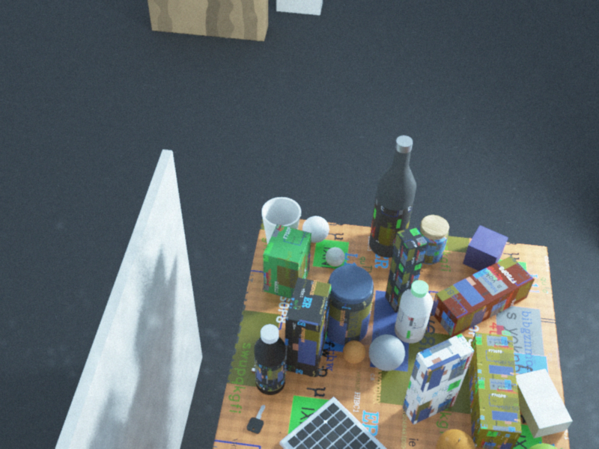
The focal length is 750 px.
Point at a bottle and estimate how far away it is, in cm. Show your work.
Pixel: (269, 361)
Edge pixels: (254, 359), (285, 359)
Size in the image = 285 - 254 = 31 px
Real size ≈ 5.3 cm
Depth = focal length · real size / size in the image = 750 · 5.3 / 31 = 128.2 cm
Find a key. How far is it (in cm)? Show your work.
Pixel: (256, 422)
Edge pixels: (252, 432), (263, 405)
Size in the image = √((263 - 252)² + (432 - 405)²) = 29 px
Real size ≈ 5.2 cm
Depth = focal length · real size / size in the image = 750 · 5.2 / 29 = 134.5 cm
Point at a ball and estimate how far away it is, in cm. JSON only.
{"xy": [354, 352], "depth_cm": 139.2}
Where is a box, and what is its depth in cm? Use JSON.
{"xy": [436, 378], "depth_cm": 123.4}
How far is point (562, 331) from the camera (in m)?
2.27
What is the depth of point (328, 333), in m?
1.44
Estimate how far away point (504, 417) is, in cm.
127.7
